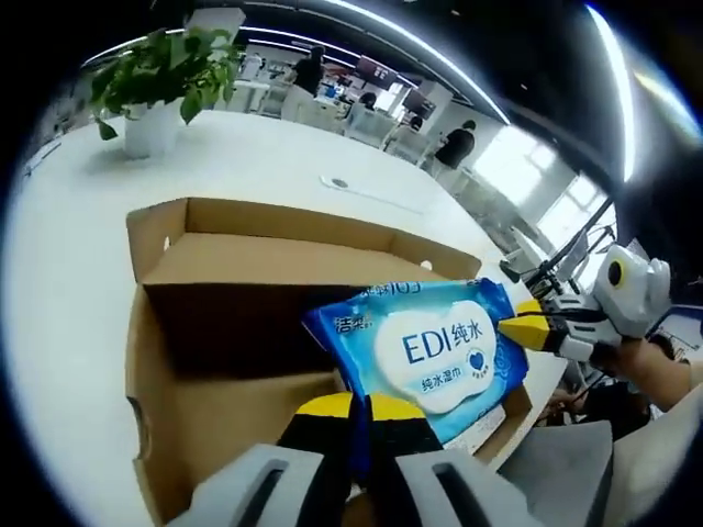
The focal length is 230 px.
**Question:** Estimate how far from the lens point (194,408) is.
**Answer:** Point (194,408) sits about 12.1 centimeters away.

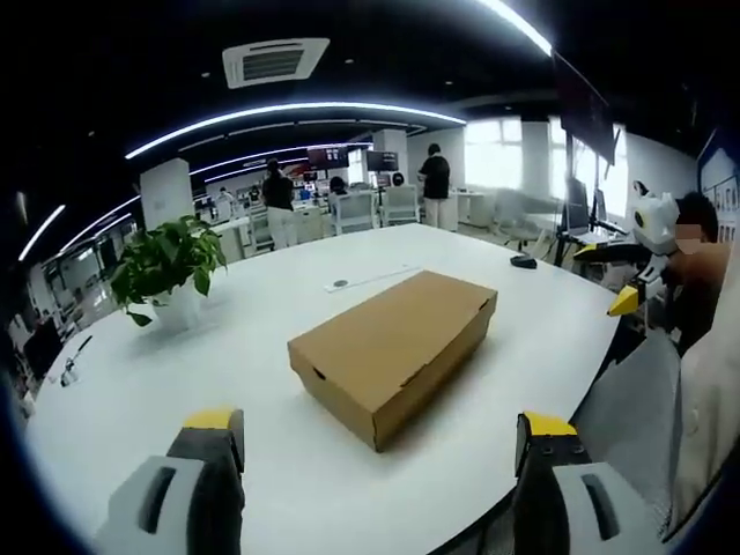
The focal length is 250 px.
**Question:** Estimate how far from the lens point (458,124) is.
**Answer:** Point (458,124) sits about 429.9 centimeters away.

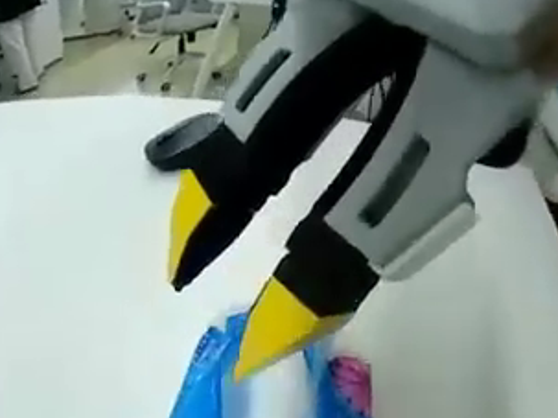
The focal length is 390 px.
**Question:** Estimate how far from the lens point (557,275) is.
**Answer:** Point (557,275) sits about 28.4 centimeters away.

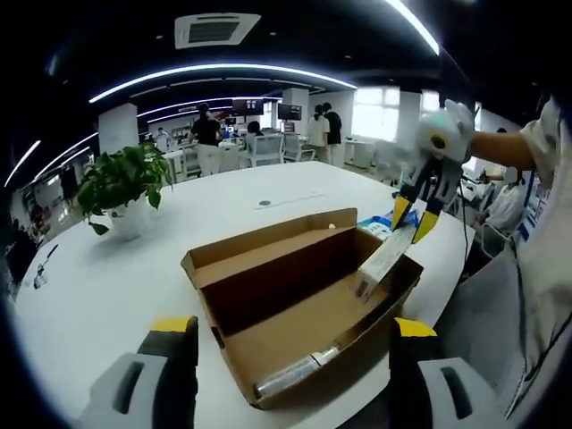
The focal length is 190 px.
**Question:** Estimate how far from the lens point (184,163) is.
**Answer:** Point (184,163) sits about 248.5 centimeters away.

